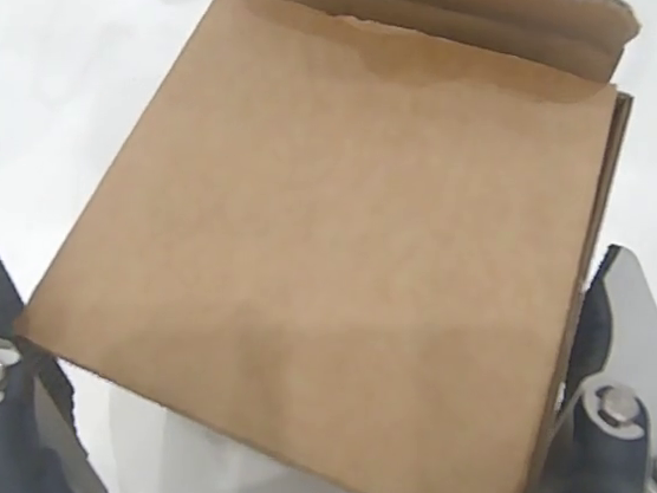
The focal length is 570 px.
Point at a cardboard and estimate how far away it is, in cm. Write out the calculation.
Pixel: (337, 240)
Edges: (153, 99), (580, 287)
Size in the image = sqrt((580 - 153)^2 + (287 - 99)^2) = 467 px
Real size ≈ 8.3 cm
Depth = focal length * real size / size in the image = 570 * 8.3 / 467 = 10.1 cm
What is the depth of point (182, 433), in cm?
15.7
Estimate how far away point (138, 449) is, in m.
0.156
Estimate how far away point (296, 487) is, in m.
0.148
